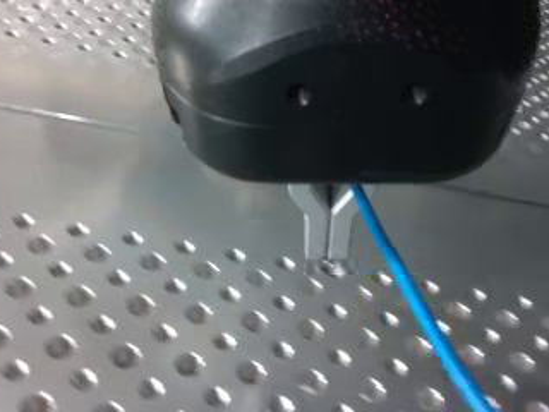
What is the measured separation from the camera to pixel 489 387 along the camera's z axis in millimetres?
179

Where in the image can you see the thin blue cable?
[412, 304]

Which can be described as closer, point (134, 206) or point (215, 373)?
point (215, 373)

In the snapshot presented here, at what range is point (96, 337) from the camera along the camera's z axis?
0.555ft

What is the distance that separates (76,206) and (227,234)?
61 mm

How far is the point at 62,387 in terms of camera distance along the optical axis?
6.11 inches

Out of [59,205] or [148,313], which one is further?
[59,205]

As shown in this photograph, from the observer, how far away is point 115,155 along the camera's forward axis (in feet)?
0.78

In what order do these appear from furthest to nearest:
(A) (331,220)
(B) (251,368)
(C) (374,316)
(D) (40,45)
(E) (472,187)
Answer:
(D) (40,45) > (E) (472,187) > (C) (374,316) > (B) (251,368) > (A) (331,220)

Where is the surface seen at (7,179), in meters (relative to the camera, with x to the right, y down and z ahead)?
(-0.108, -0.011, 0.216)

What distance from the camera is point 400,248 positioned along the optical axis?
225 mm

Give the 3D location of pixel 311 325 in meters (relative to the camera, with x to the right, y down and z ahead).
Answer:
(0.013, 0.043, 0.187)

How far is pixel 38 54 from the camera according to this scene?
0.954 feet

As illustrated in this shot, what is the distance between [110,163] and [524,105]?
0.896ft

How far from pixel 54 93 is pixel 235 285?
14.7 centimetres

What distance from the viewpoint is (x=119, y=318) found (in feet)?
0.58

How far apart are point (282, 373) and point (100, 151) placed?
0.13m

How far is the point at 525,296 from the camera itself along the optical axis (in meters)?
0.22
